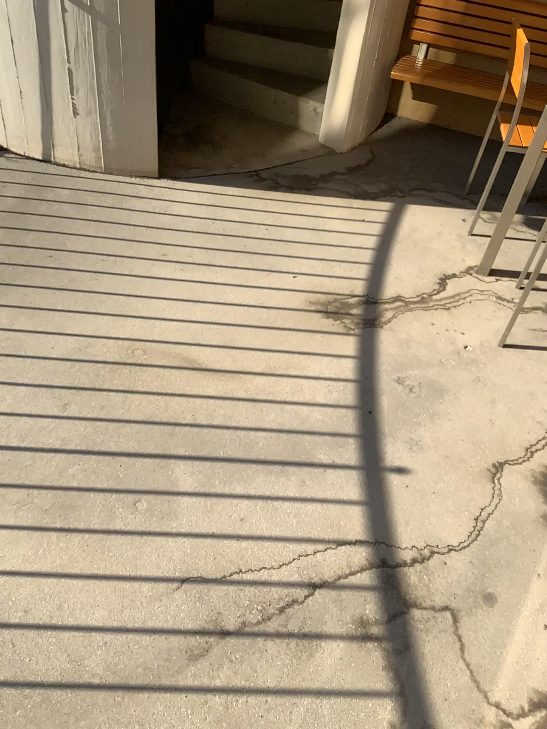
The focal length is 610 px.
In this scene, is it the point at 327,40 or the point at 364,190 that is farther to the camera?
the point at 327,40

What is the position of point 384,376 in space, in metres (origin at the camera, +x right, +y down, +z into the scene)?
(0.39, 0.05, 2.16)

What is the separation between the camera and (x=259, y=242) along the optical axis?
271 cm

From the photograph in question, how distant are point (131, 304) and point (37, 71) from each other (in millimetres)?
1267

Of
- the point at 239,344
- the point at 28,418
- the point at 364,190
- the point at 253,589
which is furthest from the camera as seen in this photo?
the point at 364,190

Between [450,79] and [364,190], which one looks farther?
[450,79]

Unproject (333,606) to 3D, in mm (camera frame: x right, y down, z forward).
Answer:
(146, 608, 1520)

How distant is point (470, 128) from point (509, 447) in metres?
2.61

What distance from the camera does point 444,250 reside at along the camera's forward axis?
9.32ft

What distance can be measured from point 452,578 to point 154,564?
0.78m

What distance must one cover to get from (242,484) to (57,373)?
0.73 meters

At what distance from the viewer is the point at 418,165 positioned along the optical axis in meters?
3.51

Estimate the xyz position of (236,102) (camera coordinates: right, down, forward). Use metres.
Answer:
(-0.24, -1.61, 3.77)

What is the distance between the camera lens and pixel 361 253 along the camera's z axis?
8.97ft

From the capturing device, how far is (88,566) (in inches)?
59.8

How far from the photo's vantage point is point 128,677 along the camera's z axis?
134 cm

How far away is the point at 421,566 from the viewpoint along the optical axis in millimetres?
1630

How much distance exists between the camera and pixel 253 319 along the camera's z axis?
231 cm

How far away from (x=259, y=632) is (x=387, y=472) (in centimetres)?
63

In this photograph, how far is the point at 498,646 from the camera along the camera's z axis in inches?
58.9

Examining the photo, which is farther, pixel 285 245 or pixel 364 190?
pixel 364 190

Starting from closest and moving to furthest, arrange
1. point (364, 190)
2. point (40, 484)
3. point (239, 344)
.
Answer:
point (40, 484) < point (239, 344) < point (364, 190)

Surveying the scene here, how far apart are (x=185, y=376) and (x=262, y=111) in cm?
231
